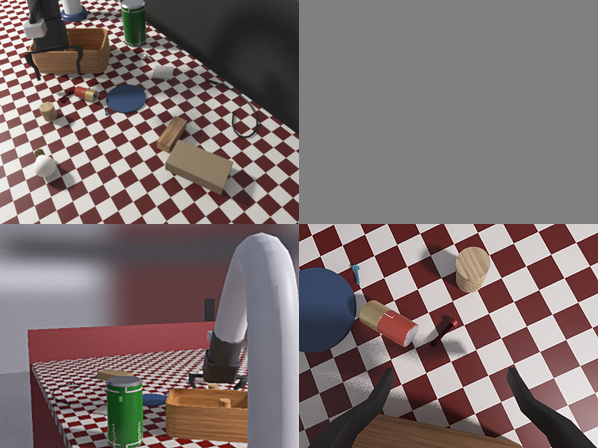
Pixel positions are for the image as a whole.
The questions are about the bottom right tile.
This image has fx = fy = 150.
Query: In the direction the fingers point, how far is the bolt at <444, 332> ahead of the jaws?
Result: 1.7 in
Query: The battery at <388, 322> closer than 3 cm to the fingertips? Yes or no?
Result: no
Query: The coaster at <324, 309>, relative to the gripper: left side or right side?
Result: left
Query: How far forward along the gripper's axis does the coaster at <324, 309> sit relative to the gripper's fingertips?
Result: 2.5 in
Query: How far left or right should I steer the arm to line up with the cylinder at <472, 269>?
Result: 0.7 in right
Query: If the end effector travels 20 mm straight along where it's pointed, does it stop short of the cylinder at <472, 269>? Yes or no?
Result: yes
